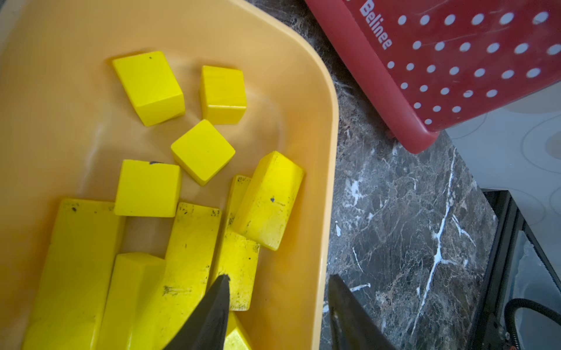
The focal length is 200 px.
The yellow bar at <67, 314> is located 5 in from the end effector's fingertips.
